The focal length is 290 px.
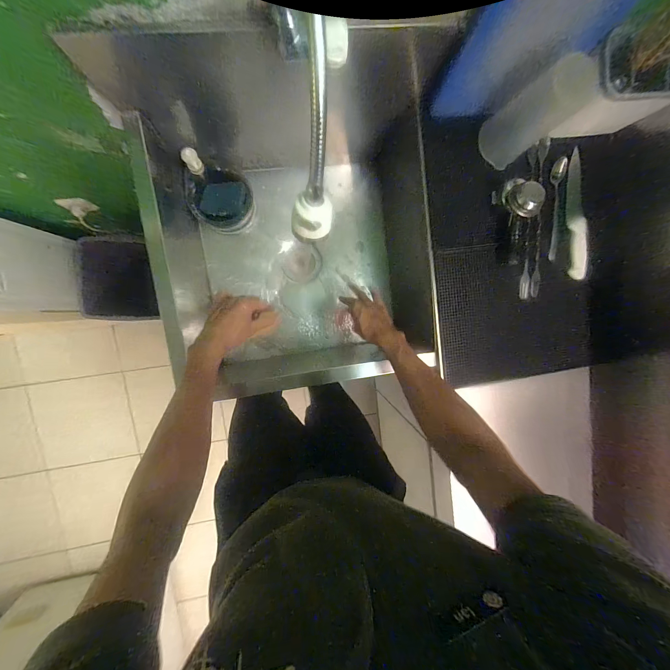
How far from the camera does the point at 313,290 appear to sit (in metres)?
0.829

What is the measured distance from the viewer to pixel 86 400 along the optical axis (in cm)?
144.9

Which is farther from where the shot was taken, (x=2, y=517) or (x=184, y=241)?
(x=2, y=517)

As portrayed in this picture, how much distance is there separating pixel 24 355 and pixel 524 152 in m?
1.969

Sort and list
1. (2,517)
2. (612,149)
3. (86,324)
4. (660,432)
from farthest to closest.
(2,517)
(86,324)
(612,149)
(660,432)

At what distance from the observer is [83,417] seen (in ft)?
4.769

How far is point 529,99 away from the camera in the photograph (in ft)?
1.708

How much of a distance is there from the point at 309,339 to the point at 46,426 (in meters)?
1.499

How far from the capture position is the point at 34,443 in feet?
4.637

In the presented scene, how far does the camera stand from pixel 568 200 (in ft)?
2.056

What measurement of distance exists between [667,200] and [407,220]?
509 mm

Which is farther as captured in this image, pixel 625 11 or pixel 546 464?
pixel 546 464

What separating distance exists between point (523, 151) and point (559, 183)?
0.112m

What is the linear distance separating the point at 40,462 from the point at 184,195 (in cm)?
162.1

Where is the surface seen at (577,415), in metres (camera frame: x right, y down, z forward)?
(0.543, 0.179, 0.657)

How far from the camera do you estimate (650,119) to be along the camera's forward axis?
0.585m

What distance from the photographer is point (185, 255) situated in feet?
2.308

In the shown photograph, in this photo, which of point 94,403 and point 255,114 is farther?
point 94,403

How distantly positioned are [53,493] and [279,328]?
1577 millimetres

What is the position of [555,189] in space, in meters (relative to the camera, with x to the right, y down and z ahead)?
(0.459, -0.303, 0.611)

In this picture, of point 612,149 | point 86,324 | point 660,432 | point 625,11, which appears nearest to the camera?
point 625,11

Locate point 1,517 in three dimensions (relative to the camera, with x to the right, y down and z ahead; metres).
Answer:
(-1.645, 0.898, 1.451)

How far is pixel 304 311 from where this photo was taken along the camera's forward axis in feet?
2.749
